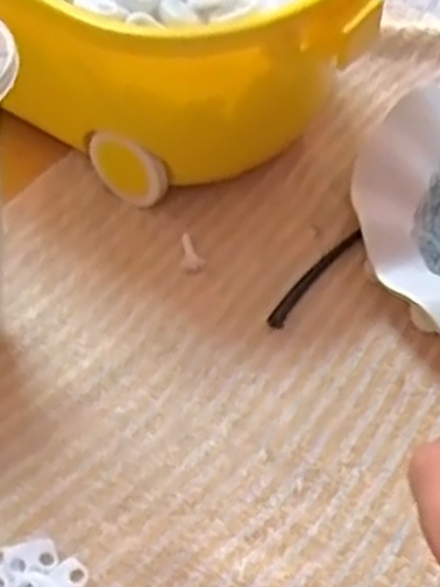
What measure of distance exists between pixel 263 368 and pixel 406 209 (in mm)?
105

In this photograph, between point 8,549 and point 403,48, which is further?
point 403,48

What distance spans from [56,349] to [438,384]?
0.159 metres

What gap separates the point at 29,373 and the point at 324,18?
184 mm

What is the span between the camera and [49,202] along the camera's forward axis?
0.432 m

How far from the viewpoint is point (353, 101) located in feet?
1.572

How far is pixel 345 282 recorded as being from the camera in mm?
405

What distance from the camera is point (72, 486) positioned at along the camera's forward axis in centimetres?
34.4

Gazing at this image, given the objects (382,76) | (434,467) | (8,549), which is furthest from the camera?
(382,76)

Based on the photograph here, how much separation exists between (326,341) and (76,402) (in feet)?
0.351

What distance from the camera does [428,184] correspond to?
422 mm

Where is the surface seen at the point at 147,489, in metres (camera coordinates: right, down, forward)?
(-0.028, 0.074, 0.343)

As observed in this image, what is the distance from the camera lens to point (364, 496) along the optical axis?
0.342m

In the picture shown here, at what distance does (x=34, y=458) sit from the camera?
0.351 m

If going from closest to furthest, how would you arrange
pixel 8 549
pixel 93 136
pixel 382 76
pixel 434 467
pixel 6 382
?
pixel 434 467, pixel 8 549, pixel 6 382, pixel 93 136, pixel 382 76

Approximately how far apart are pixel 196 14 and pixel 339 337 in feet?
0.485

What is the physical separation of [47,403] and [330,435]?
4.48 inches

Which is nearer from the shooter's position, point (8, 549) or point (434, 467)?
point (434, 467)

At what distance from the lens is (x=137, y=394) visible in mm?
369

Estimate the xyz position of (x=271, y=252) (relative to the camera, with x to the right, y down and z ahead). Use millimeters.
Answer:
(24, -19, 419)

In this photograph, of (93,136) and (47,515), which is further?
(93,136)

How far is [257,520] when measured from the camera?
13.25 inches

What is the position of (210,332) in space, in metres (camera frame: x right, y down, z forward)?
(-0.004, 0.017, 0.387)
